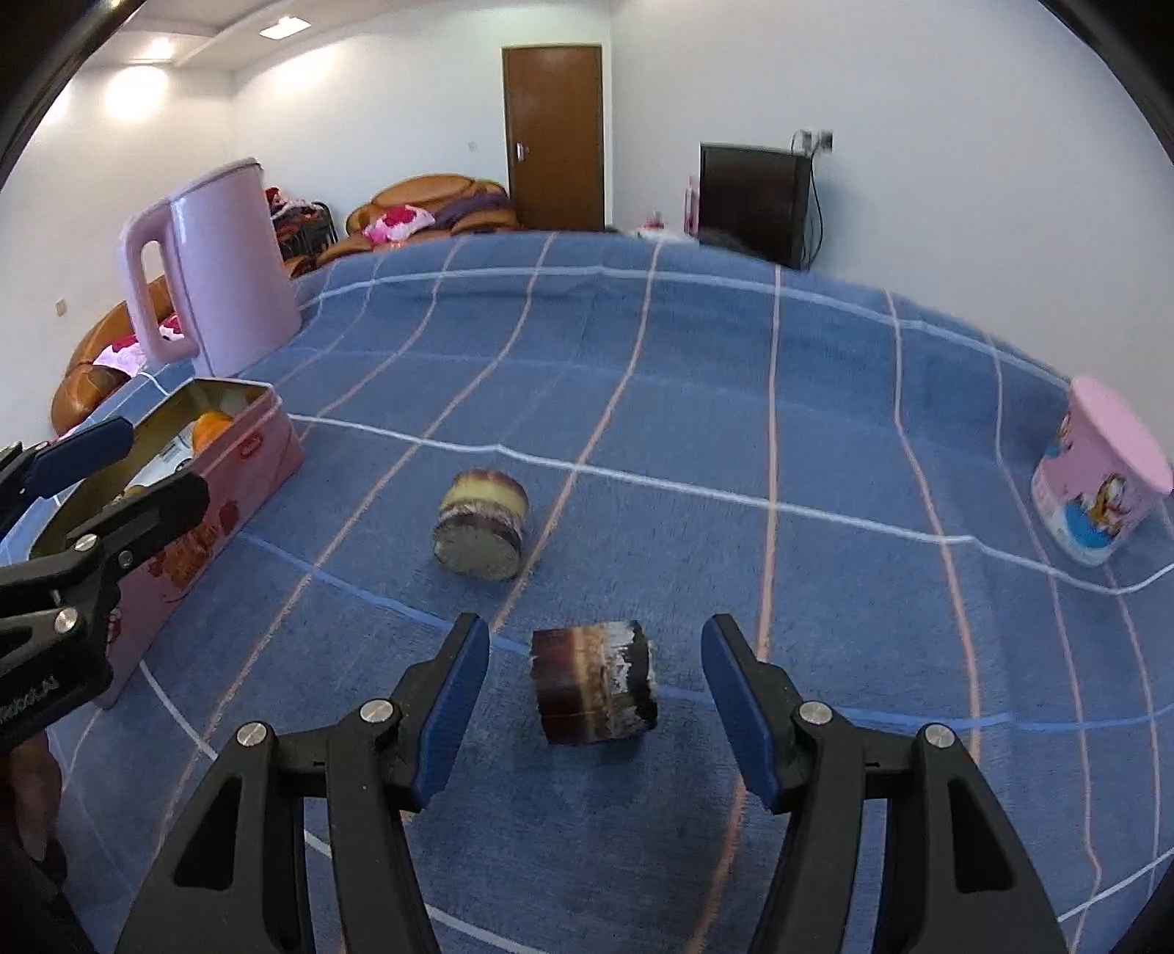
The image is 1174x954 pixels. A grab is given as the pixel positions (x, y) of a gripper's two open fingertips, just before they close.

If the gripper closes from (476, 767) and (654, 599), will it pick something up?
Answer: Yes

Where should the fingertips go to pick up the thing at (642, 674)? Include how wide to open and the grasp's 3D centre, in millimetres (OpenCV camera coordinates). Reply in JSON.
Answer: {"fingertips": [[505, 702], [684, 689]], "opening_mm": 52, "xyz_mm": [1, 56, 121]}

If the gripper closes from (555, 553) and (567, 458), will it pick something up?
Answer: No

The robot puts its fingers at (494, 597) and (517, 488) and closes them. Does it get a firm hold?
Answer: Yes

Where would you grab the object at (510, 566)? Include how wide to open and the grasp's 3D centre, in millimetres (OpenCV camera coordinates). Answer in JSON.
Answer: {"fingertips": [[424, 534], [555, 539]], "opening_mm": 53, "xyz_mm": [-40, 12, 167]}

